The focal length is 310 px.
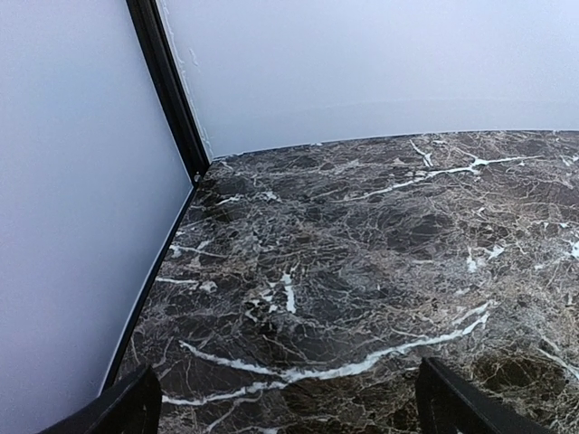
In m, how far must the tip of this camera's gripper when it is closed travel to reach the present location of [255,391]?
0.104

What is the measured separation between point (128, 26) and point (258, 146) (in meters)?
0.263

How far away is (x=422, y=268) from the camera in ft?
0.737

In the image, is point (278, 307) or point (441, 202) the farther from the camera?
point (441, 202)

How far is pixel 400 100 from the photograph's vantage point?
1.294 feet

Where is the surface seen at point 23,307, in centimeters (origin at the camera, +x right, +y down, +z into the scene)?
(-18.1, 6.3, 15.9)

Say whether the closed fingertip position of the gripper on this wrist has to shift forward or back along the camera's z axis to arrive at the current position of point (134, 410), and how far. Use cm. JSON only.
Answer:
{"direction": "back", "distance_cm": 1.9}

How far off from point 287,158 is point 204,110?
0.510 ft

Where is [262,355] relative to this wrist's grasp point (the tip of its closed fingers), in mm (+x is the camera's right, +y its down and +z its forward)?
(-15, 40, 105)

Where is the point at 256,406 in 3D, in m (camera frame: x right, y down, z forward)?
(-0.016, 0.117, 0.168)

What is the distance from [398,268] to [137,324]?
0.727ft

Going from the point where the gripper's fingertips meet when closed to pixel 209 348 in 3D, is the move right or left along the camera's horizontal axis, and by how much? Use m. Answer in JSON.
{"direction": "left", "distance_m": 0.055}

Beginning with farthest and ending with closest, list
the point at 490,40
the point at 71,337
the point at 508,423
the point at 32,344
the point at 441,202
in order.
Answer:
the point at 490,40, the point at 441,202, the point at 71,337, the point at 32,344, the point at 508,423

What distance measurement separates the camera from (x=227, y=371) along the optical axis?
0.192 meters

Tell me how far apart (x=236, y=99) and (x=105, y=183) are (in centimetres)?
23.0

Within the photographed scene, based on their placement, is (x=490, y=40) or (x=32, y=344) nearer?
(x=32, y=344)

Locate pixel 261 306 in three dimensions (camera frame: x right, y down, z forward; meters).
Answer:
(-0.015, 0.067, 0.230)

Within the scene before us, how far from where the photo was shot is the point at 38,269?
0.181m

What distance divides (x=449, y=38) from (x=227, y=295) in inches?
16.29

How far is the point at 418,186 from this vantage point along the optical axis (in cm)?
30.4

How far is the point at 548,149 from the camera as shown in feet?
1.011

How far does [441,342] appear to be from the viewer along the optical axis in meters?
0.174

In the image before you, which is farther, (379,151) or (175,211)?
(175,211)

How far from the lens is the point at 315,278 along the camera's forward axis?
0.242 m

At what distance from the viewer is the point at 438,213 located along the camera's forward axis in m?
0.267

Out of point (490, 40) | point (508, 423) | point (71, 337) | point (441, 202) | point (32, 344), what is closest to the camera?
point (508, 423)

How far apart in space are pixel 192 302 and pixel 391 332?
158mm
